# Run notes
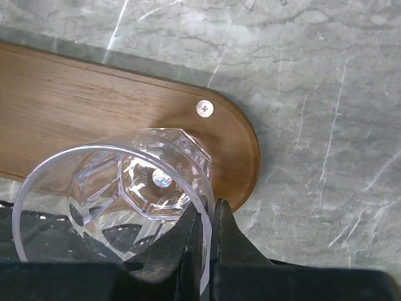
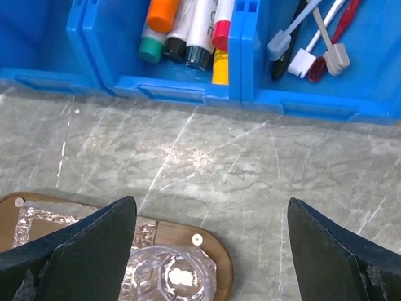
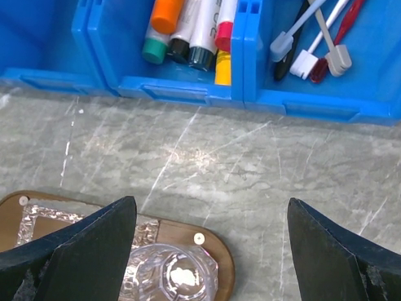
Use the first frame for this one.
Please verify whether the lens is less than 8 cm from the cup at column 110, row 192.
No.
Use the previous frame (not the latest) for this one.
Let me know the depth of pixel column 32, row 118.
About 44.1 cm.
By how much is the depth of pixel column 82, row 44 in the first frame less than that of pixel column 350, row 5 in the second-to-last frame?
12.0 cm.
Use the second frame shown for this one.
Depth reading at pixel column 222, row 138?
About 37.8 cm.
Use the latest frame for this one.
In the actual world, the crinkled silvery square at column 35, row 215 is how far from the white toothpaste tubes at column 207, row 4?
About 30.8 cm.
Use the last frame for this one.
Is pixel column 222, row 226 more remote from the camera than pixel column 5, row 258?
Yes.
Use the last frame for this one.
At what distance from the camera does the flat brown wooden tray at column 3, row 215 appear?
About 39.9 cm.
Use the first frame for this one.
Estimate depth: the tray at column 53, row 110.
About 23.2 cm.
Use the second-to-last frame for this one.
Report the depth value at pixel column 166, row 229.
About 34.5 cm.
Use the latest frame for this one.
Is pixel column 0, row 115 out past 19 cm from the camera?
Yes.
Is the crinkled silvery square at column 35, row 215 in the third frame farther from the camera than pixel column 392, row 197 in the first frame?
Yes.
